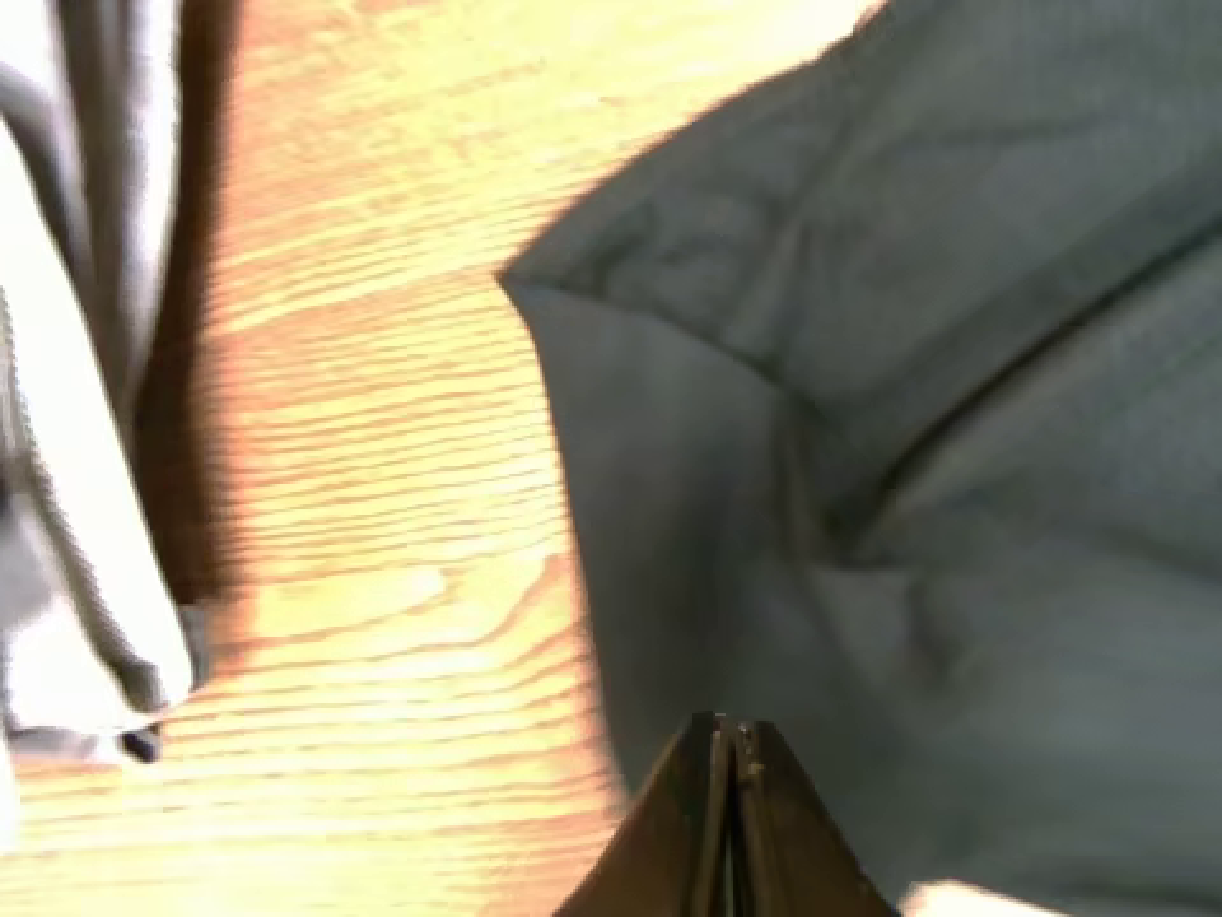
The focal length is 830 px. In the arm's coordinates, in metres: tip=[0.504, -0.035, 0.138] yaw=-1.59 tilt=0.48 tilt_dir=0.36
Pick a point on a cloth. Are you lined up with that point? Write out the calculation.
Cloth: pixel (62, 663)
Spot straight below the gripper: (828, 576)
Error right in the picture ≈ -0.203 m
Error up in the picture ≈ -0.024 m
Picture right, in the arm's axes = (cos(yaw), sin(yaw)) = (cos(-1.59), sin(-1.59)) = (-0.019, -1.000)
Picture up, in the arm's axes = (-sin(yaw), cos(yaw)) = (1.000, -0.019)
Move = error right * picture right + error up * picture up = -0.203 * (-0.019, -1.000) + (-0.024) * (1.000, -0.019) = (-0.020, 0.203) m
Target = tip + move = (0.504, -0.035) + (-0.020, 0.203) = (0.484, 0.168) m
Length of the move = sqrt((-0.020)^2 + 0.203^2) = 0.204 m
Lined up (within 0.02 m)? 0.204 >= 0.02, so no
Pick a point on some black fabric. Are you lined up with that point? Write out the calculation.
Black fabric: pixel (1042, 329)
Spot straight below the gripper: (828, 576)
Error right in the picture ≈ 0.058 m
Error up in the picture ≈ 0.069 m
Picture right, in the arm's axes = (cos(yaw), sin(yaw)) = (cos(-1.59), sin(-1.59)) = (-0.019, -1.000)
Picture up, in the arm's axes = (-sin(yaw), cos(yaw)) = (1.000, -0.019)
Move = error right * picture right + error up * picture up = 0.058 * (-0.019, -1.000) + 0.069 * (1.000, -0.019) = (0.068, -0.059) m
Target = tip + move = (0.504, -0.035) + (0.068, -0.059) = (0.572, -0.094) m
Length of the move = sqrt(0.068^2 + (-0.059)^2) = 0.090 m
Lined up (within 0.02 m)? 0.090 >= 0.02, so no
